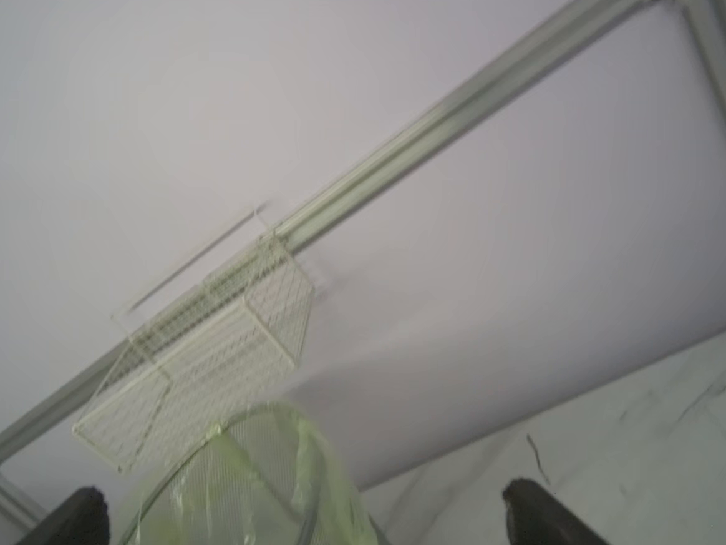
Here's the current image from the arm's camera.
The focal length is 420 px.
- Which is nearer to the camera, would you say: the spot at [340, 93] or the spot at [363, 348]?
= spot at [340, 93]
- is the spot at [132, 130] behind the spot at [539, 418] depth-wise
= Nope.
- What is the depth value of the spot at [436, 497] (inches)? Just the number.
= 23.3
